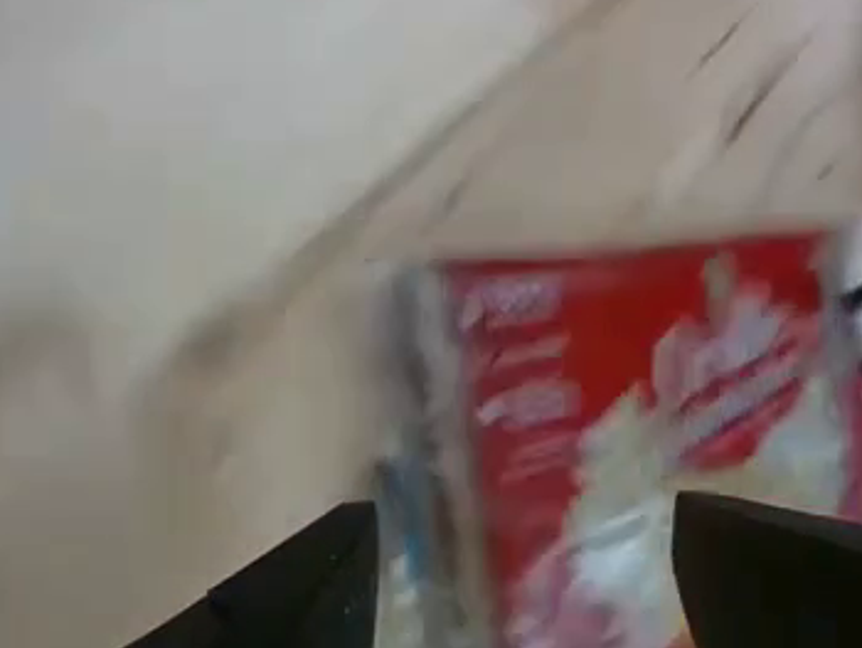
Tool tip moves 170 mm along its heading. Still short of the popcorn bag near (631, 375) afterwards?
no

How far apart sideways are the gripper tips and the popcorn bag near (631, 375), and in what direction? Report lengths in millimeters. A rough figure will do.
right 31 mm

